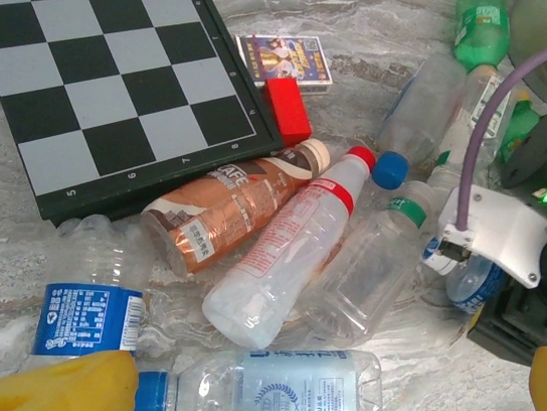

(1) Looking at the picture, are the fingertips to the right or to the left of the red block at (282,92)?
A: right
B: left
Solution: A: right
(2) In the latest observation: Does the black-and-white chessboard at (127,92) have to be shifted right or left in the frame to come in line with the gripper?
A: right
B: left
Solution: A: right
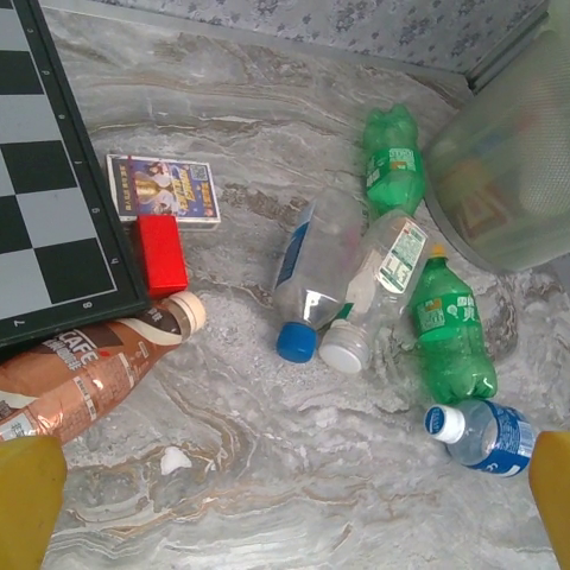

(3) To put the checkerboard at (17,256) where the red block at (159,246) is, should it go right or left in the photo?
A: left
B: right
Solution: B: right
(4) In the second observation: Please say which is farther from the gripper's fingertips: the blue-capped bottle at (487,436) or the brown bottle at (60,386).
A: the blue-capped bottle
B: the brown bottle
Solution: A: the blue-capped bottle
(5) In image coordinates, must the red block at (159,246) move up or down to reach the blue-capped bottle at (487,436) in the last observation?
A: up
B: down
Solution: B: down
